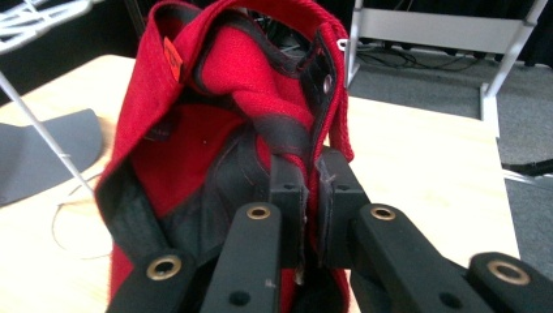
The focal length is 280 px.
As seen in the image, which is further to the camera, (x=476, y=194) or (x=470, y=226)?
(x=476, y=194)

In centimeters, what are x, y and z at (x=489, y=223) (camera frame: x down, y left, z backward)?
(7.2, -22.7, -29.8)

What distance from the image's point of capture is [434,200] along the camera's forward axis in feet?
1.06

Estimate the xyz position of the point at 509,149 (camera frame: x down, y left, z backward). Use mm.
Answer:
(-29, -1000, -1205)

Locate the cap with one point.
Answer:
[215, 124]

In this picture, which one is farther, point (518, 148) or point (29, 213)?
point (518, 148)

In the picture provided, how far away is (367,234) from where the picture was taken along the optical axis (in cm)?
6.6

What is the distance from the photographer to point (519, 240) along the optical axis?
0.91 metres

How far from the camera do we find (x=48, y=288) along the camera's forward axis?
0.880 feet

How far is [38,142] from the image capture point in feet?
1.24

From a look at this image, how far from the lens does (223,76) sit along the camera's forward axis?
121 mm

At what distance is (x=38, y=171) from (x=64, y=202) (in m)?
0.07

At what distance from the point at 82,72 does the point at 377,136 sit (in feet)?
2.03

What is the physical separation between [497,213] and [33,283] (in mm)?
481

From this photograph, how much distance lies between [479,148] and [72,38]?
1.56 meters

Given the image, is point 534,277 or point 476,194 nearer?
point 534,277

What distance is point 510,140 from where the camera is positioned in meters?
1.25

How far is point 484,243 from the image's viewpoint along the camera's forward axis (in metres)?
0.28
